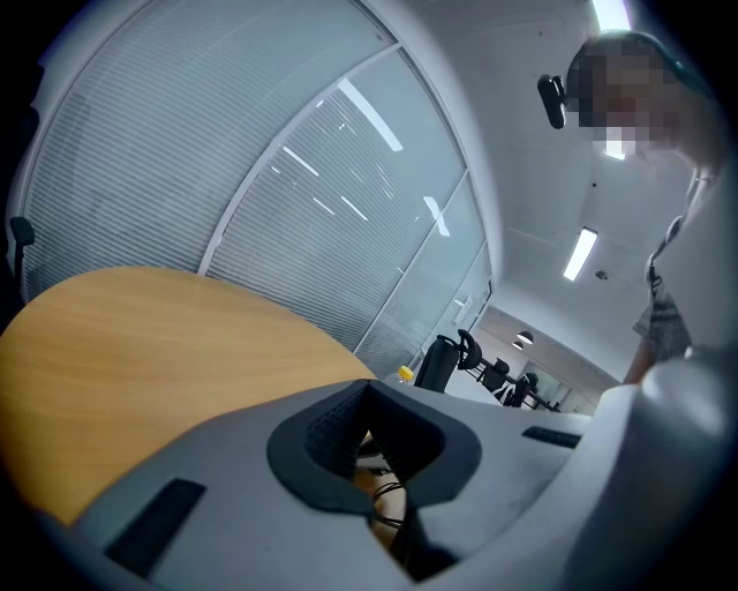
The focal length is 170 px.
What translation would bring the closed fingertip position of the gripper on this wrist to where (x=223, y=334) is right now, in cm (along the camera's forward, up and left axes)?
(27.5, -4.6, 39.5)

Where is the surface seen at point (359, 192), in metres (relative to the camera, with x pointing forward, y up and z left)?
(0.835, 0.555, 0.042)

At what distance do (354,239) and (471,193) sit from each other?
1338 millimetres

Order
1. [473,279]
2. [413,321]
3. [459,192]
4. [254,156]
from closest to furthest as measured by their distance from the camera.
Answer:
1. [254,156]
2. [459,192]
3. [413,321]
4. [473,279]

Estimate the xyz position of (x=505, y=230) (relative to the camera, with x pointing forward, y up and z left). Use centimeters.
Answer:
(234.1, 111.6, -229.9)

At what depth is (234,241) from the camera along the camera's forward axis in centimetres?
61.6

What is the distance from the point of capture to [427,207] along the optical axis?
1152 millimetres

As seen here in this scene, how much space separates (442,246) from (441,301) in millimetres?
714

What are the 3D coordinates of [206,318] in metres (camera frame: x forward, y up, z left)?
(0.388, -0.059, 0.452)

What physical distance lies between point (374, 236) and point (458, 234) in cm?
103.7

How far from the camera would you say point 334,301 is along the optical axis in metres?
1.06

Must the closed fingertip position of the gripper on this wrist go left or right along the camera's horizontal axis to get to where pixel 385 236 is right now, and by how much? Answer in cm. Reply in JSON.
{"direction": "right", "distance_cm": 10.9}

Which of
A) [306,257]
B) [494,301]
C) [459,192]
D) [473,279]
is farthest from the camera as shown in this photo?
[494,301]

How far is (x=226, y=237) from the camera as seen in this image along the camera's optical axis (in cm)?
58.7

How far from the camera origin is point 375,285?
3.934 feet

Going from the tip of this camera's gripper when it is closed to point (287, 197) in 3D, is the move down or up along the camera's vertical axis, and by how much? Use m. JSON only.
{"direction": "up", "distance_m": 0.489}

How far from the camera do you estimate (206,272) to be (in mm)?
586

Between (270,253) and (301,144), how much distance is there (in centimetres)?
50.4

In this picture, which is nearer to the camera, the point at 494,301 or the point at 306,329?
the point at 306,329

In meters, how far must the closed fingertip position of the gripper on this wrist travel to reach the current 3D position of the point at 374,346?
1.45

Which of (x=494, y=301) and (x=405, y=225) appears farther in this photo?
(x=494, y=301)

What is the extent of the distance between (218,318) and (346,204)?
0.75 metres

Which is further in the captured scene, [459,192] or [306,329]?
[459,192]

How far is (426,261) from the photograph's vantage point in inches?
55.39

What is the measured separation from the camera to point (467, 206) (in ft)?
4.71

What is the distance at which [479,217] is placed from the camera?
5.462 feet

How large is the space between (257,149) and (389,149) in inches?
26.68
